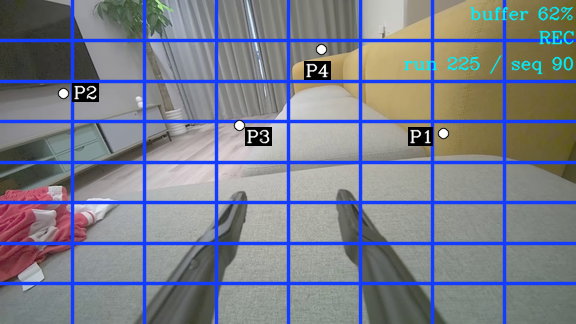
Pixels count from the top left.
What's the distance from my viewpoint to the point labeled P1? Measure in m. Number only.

0.57

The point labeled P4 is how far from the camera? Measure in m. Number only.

3.26

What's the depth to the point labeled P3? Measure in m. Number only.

3.23

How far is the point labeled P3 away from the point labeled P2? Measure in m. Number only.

1.88

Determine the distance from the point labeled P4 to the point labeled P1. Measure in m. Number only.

3.24

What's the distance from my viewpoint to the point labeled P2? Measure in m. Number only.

2.00

